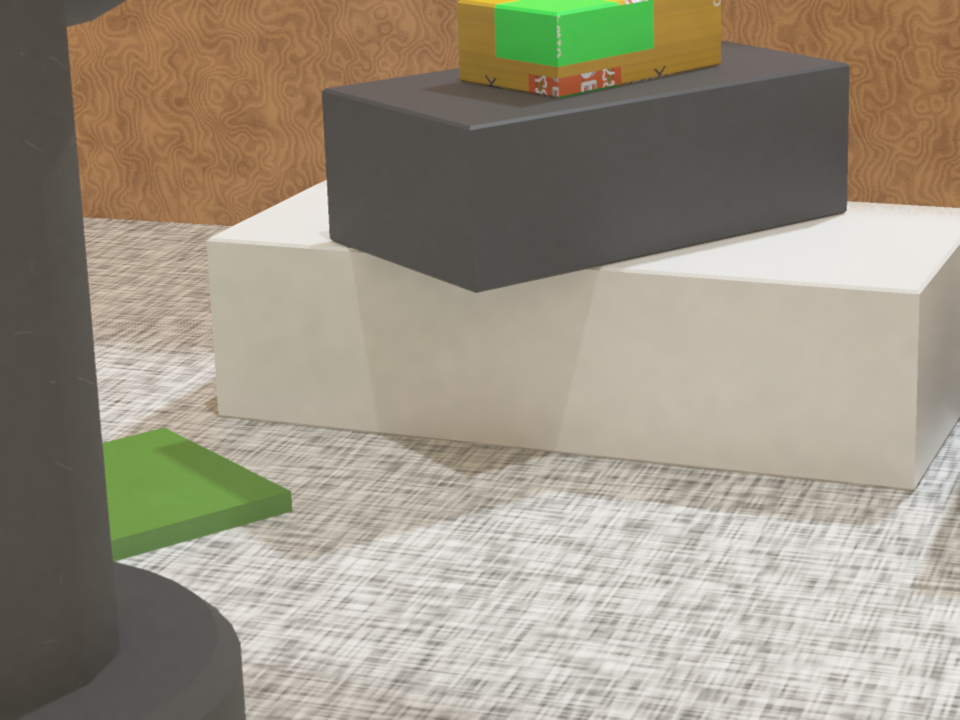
<question>Tell me the distance between the box at (582, 166) and point (82, 142).</question>
<answer>34.5 cm</answer>
<question>How far off is point (67, 440) from whoever took this picture?</question>
<answer>37.9 cm</answer>
<question>Depth-wise, which is further back, point (82, 142) or point (774, 404)?</question>
<answer>point (82, 142)</answer>
<question>Which of point (490, 52) and point (63, 563) is at the greater distance from the camera?</question>
<answer>point (490, 52)</answer>
<question>How far into the scene is the box at (582, 166), counting from the camera?</question>
<answer>56.9 cm</answer>
<question>What's the z-distance of point (388, 367) from the camera?</question>
<answer>61.2 cm</answer>
